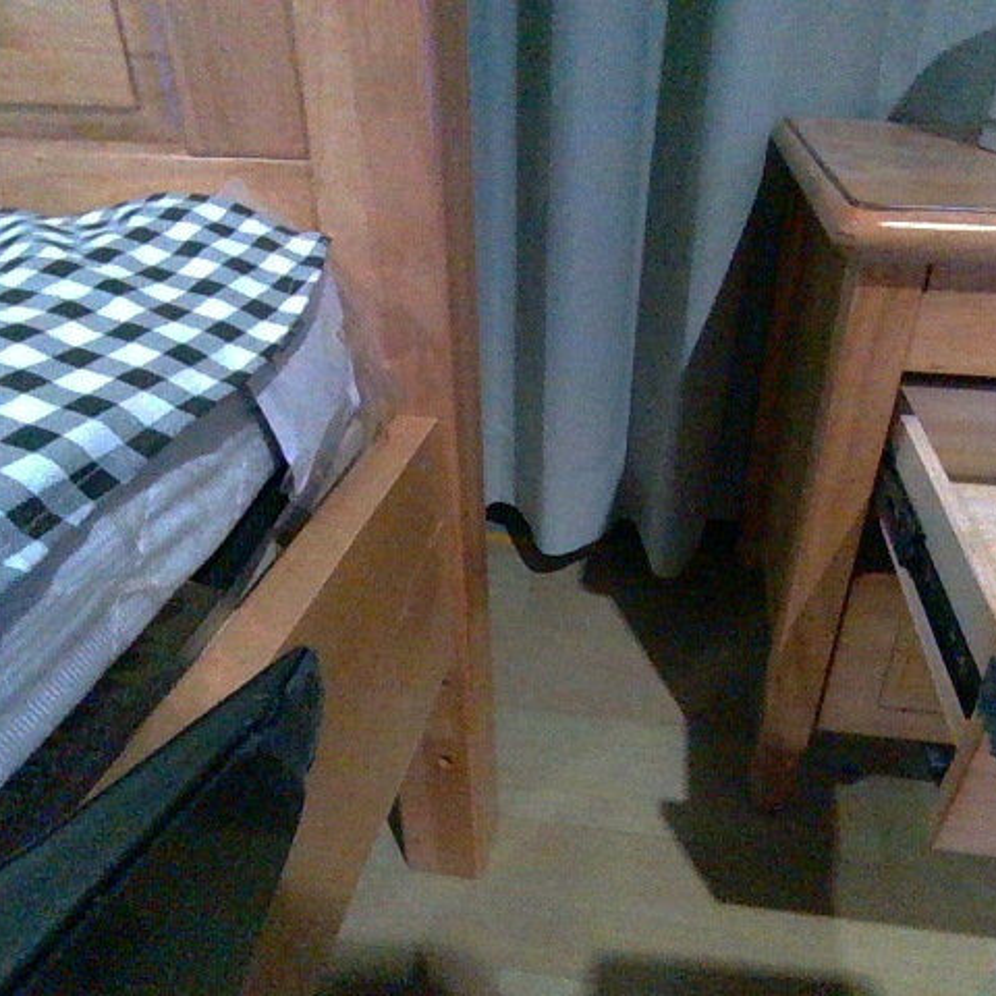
does the checkered mattress @ (73, 341) fall within 10 cm of gripper tips
Write 1 for yes and 0 for no. -> 0
